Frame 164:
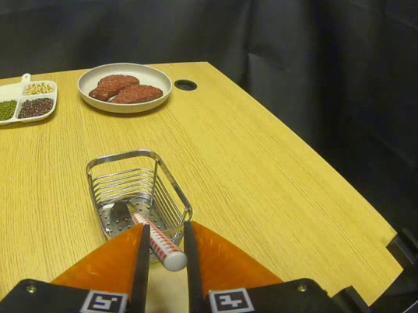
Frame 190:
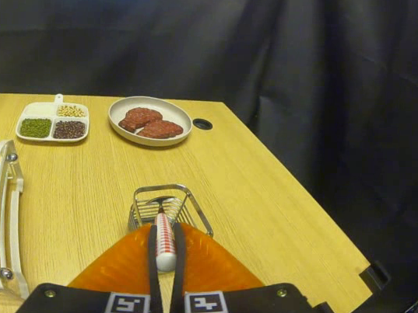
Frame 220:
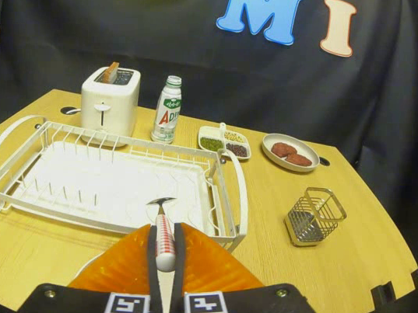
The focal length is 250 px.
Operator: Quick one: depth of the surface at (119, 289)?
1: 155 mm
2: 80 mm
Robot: 2
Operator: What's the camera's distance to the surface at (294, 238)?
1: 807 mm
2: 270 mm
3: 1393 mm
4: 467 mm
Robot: 4
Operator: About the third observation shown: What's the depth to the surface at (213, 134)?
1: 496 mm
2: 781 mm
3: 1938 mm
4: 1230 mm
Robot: 2
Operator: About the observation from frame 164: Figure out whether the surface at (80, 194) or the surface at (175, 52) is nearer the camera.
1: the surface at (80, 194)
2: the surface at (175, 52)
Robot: 1
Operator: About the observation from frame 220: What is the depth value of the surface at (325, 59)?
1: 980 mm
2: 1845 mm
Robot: 1
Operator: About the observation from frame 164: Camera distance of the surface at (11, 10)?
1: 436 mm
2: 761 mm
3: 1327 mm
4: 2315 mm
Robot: 1
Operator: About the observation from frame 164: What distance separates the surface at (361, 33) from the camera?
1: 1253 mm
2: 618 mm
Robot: 2
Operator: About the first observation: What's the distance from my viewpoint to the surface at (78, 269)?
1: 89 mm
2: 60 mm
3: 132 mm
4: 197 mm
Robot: 1
